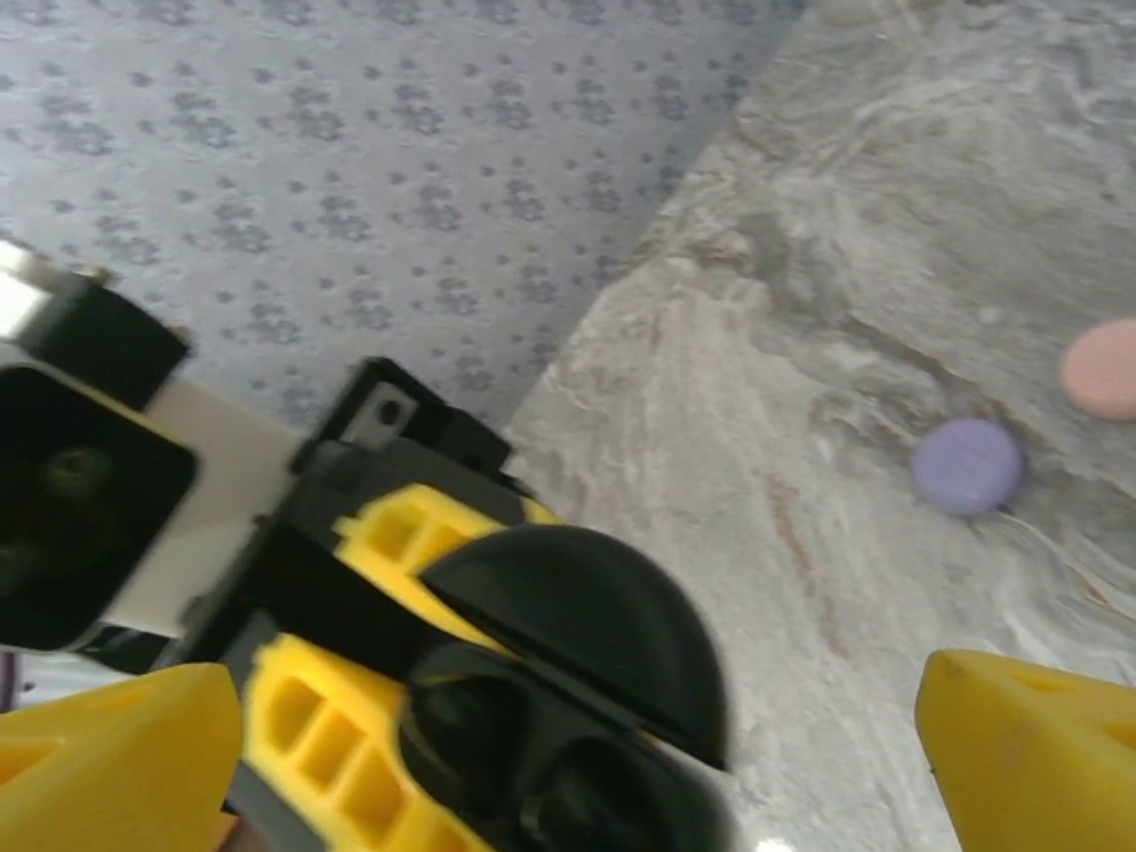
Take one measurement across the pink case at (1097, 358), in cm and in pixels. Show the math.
Physical span ~ 4.4 cm
Edges: (1097, 325), (1097, 416)
Span in the image = 416 - 325 = 91 px
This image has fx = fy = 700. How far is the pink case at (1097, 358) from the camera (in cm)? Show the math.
Distance = focal length * physical span / span in the image = 700 * 4.4 / 91 = 33.8 cm
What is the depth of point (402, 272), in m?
0.666
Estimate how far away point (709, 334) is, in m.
0.546
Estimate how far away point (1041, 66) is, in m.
0.434
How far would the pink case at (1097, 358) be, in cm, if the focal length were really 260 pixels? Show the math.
Distance = focal length * physical span / span in the image = 260 * 4.4 / 91 = 12.6 cm
